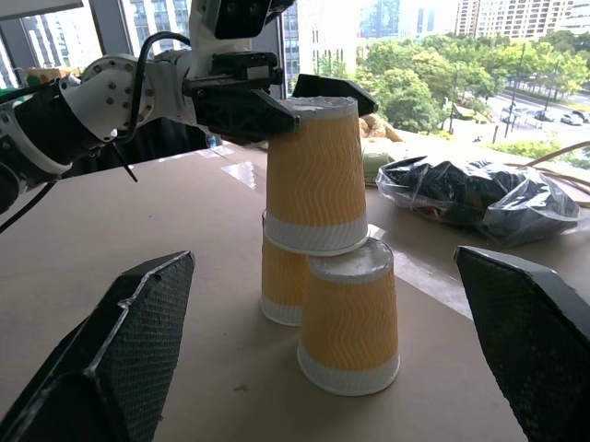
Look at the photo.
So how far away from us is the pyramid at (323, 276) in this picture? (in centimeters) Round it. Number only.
22
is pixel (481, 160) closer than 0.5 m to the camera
Yes.
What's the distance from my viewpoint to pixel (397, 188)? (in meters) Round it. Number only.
0.43
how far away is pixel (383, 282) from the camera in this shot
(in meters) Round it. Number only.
0.21
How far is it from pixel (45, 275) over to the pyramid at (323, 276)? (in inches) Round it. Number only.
13
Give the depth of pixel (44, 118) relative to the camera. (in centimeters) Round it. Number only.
29
